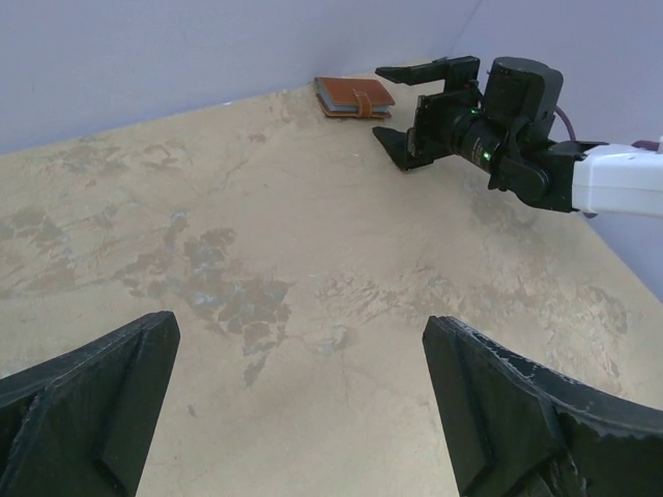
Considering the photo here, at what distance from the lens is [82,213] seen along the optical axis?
17.67 inches

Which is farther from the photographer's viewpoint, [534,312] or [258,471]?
[534,312]

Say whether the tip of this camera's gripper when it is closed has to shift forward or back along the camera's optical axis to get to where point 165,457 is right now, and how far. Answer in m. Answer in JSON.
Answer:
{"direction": "forward", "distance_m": 0.210}

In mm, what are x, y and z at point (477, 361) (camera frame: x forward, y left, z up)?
(105, -34, -27)

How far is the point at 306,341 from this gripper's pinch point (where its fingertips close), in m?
0.310

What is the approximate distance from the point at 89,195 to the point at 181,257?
12.0 cm

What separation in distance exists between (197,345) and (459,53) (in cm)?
71.4

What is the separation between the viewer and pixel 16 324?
0.375 metres

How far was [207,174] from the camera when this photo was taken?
523 millimetres

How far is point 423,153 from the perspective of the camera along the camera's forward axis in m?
0.582

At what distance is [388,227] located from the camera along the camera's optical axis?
567mm

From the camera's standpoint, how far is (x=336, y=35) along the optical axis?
0.618m

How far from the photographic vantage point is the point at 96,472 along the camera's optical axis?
0.314 feet

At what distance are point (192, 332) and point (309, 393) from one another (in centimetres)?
12.6

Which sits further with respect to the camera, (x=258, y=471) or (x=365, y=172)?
(x=365, y=172)

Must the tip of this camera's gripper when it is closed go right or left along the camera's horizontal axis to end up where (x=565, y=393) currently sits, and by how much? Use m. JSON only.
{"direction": "right", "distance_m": 0.055}

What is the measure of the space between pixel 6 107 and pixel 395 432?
0.492 metres

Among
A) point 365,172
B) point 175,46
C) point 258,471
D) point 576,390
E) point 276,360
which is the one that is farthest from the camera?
point 365,172

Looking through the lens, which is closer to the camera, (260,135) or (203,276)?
(203,276)

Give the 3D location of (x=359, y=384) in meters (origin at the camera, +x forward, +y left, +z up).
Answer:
(0.444, -0.028, -0.136)

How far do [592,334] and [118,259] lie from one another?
0.578m

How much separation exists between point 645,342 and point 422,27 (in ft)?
1.880

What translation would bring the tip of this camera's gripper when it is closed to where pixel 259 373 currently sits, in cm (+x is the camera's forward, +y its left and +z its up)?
(27.1, 5.8, -9.2)

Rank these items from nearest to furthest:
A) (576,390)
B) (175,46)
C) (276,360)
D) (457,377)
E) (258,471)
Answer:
(576,390), (457,377), (258,471), (276,360), (175,46)

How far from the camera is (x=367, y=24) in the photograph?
637 mm

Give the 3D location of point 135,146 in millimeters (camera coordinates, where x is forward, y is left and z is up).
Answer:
(513, 229, 119)

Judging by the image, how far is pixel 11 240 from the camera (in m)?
0.412
